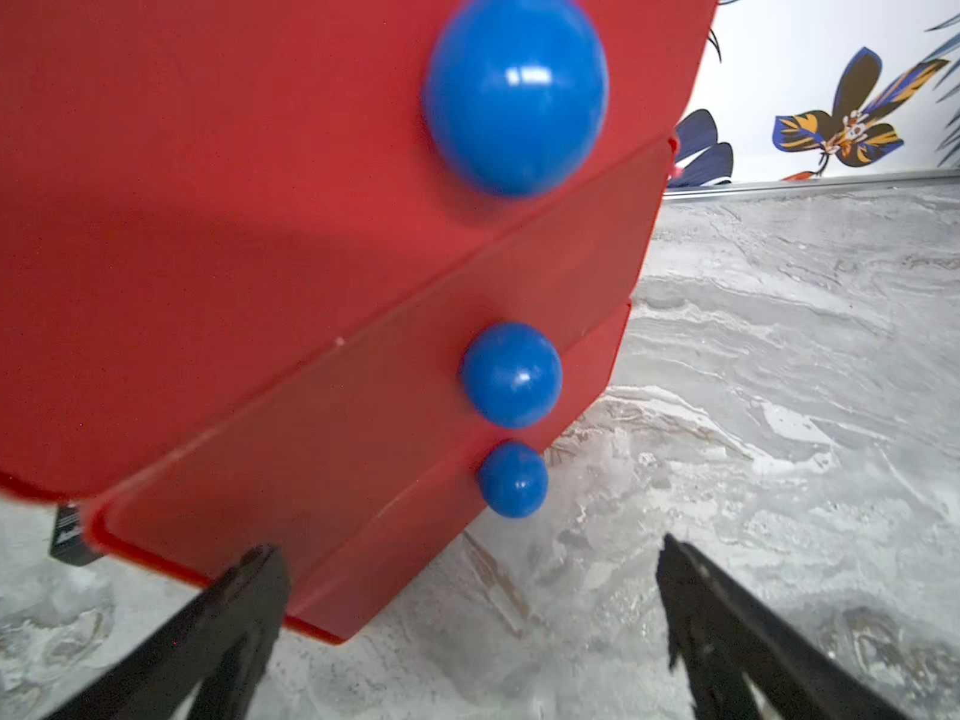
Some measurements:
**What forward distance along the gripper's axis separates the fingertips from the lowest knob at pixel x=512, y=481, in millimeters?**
about 62 millimeters

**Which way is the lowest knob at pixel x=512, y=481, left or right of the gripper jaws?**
right

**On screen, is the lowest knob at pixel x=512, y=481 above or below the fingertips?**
above

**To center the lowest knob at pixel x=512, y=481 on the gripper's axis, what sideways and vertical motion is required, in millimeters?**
right by 15 millimeters / down by 35 millimeters

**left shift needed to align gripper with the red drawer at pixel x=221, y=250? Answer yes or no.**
yes

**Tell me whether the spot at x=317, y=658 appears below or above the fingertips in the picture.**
below

